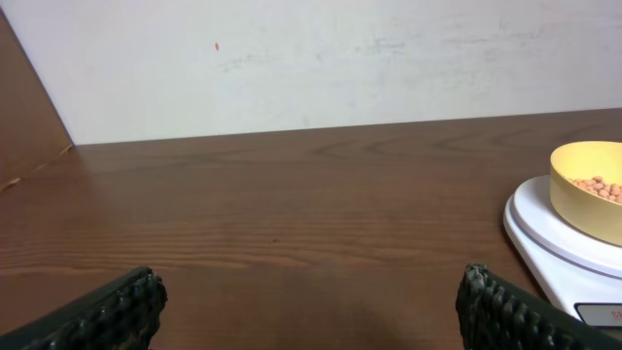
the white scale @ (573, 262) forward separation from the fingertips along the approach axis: 13.2 centimetres
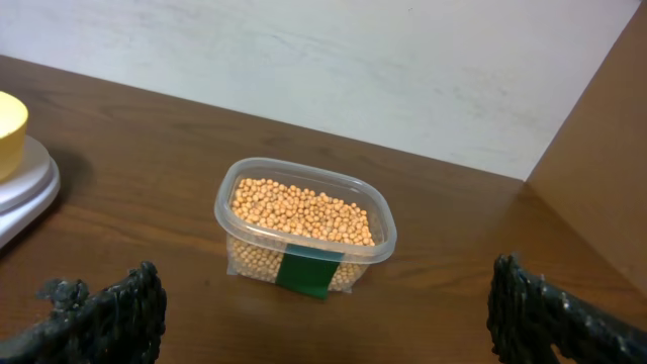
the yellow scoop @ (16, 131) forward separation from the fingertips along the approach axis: 16.9 centimetres
